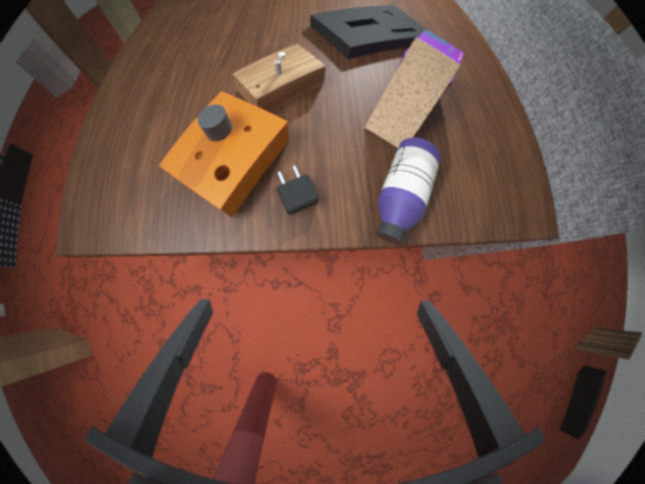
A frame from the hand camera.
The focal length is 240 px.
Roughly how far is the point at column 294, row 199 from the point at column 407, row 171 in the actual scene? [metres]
0.13 metres

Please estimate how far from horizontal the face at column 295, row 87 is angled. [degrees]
90 deg

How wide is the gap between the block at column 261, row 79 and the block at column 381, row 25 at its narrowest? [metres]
0.07 metres

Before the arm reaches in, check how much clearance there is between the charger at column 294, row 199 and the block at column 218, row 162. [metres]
0.02 metres

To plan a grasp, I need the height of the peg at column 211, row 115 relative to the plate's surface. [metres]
0.03 metres

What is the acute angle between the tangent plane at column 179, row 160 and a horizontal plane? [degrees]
0 deg

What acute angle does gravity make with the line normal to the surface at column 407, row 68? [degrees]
55 deg

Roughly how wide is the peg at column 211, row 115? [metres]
0.03 metres

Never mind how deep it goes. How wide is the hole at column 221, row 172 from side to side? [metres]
0.02 metres

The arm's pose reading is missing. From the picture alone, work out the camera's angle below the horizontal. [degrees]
82 deg

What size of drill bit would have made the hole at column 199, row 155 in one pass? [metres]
0.01 metres

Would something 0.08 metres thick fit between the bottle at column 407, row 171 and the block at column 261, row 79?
yep

